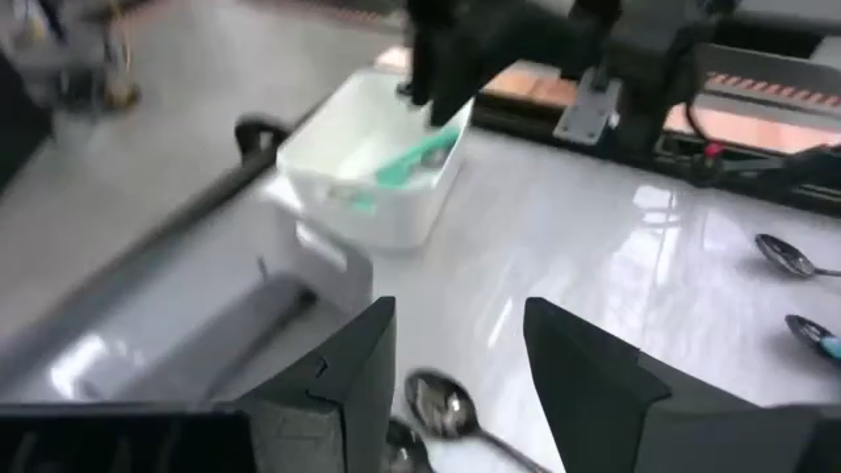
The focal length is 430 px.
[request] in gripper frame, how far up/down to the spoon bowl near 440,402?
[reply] down: 14 cm
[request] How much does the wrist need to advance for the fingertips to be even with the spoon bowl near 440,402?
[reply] 13 cm
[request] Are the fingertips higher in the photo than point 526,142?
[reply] no
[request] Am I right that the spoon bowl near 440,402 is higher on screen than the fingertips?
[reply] no
